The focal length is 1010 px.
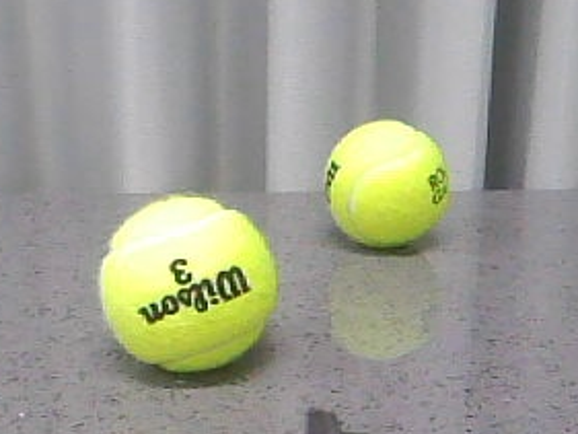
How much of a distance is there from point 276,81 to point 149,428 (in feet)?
1.141

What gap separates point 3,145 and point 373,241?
275mm

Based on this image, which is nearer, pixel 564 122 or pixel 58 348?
pixel 58 348

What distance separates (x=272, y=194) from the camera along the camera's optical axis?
0.666 meters

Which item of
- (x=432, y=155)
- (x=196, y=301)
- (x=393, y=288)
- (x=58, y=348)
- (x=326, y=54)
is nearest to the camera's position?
(x=196, y=301)

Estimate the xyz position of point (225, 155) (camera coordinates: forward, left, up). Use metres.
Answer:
(0.687, 0.043, 0.042)

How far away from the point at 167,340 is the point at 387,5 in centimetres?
36.9

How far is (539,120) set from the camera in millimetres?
679

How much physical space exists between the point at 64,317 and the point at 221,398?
0.360 ft

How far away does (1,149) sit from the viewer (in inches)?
26.49

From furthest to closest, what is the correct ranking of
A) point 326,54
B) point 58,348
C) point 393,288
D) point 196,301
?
point 326,54 → point 393,288 → point 58,348 → point 196,301

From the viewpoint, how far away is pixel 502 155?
696mm

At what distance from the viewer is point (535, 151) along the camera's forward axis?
0.685m

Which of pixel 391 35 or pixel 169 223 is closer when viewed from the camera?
pixel 169 223

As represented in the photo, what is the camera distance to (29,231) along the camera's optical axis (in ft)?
1.908

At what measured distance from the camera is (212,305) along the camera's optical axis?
1.199 ft

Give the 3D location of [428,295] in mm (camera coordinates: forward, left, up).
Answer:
(480, -67, -37)

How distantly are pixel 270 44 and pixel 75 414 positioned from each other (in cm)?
34.8

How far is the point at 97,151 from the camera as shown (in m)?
0.670

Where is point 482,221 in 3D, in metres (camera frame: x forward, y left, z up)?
(0.606, -0.116, -0.003)

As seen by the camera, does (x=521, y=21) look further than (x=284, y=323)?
Yes

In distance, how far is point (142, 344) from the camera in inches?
14.65

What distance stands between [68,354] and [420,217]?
0.207 m
